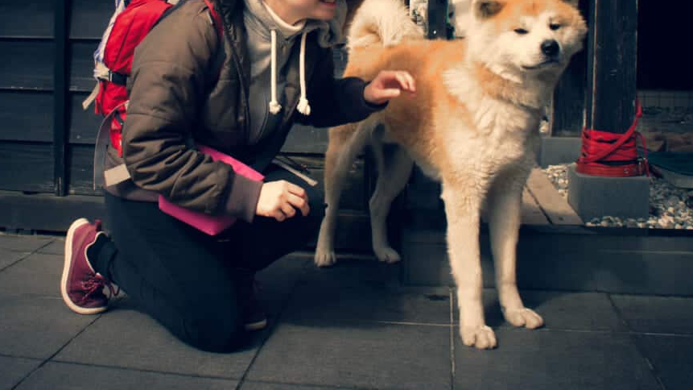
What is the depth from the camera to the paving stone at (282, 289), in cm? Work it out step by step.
Edges: (305, 252), (266, 314)
Actual size across the line of sight: about 32.2 cm
Size in pixels = sqrt((305 - 266)^2 + (314 - 252)^2) = 73 px
Focal length: about 720 px
Distance from the camera = focal length * actual size / size in pixels = 720 * 32.2 / 73 = 317.6 cm
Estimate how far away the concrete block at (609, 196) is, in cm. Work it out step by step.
Edges: (568, 193), (650, 193)
Actual size across the line of sight: about 37.3 cm
Size in pixels = 650 - 568 = 82 px
Distance from the camera = focal length * actual size / size in pixels = 720 * 37.3 / 82 = 327.5 cm
